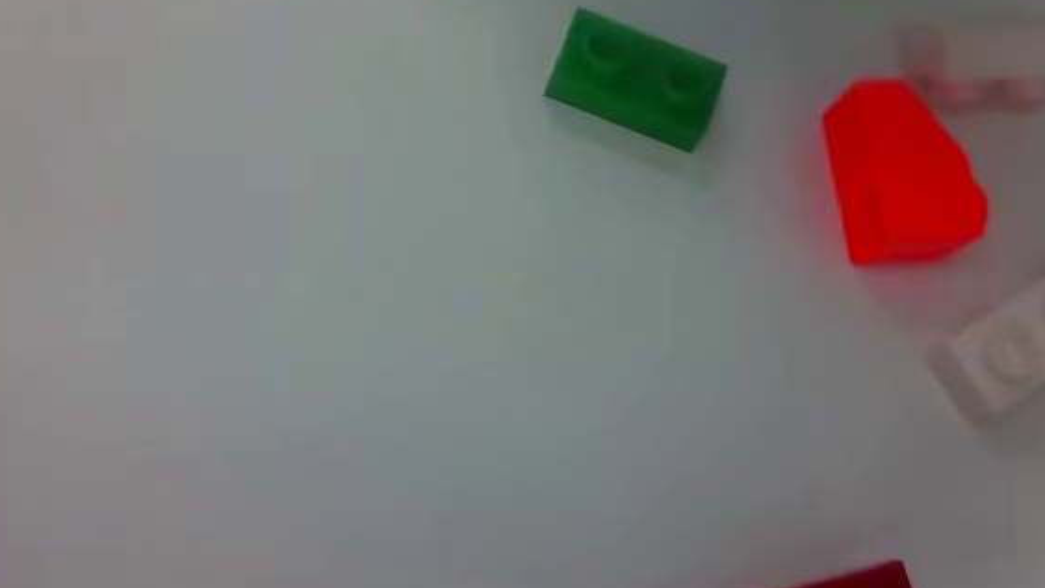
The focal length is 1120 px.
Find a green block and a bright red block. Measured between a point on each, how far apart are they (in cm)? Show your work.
Green block: at (620, 75), depth ≈ 21.1 cm
Bright red block: at (914, 204), depth ≈ 20.7 cm
Difference in the image plane ≈ 5.9 cm
Depth difference = 21.1 − 20.7 = 0.4 cm
Straight-line distance = √(difference in the image plane² + depth difference²) = √(5.9² + 0.4²) = 5.9 cm
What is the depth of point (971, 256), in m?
0.221
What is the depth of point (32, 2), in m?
0.212
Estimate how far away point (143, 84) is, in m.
0.210
